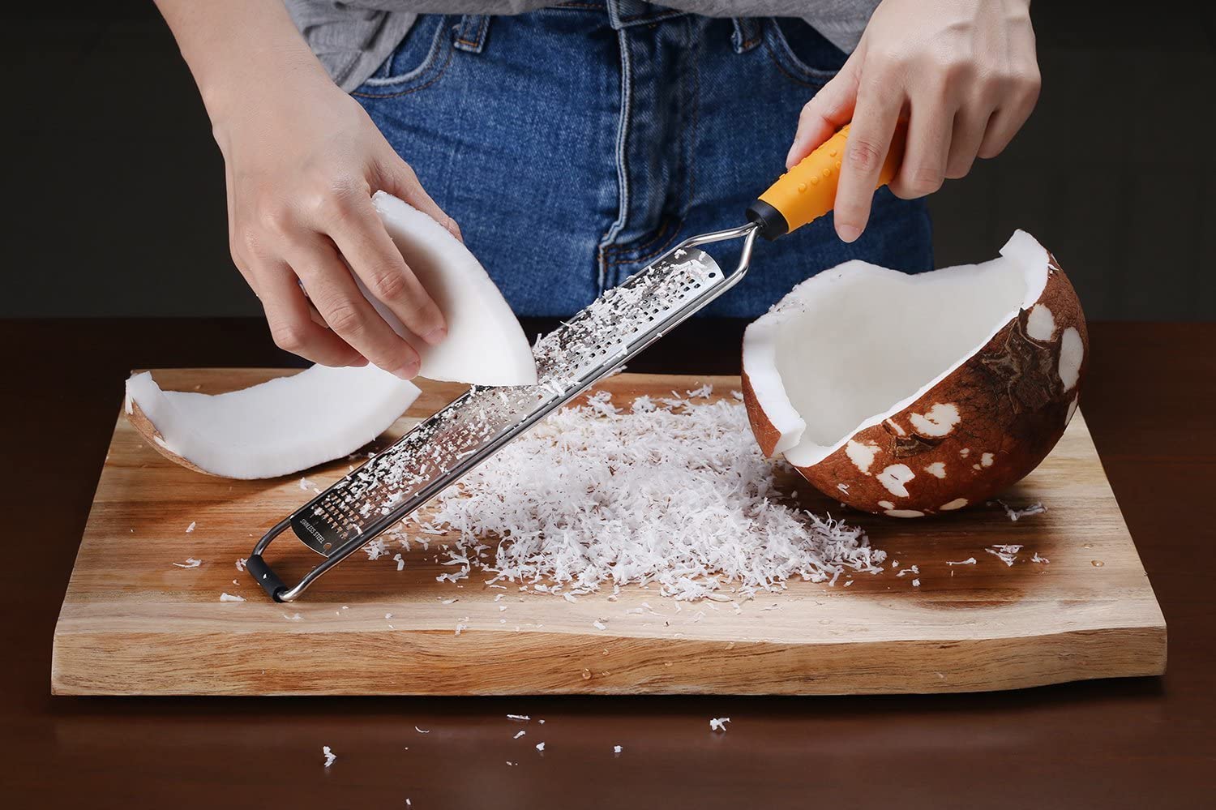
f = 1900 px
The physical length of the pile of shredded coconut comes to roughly 6.6 in.
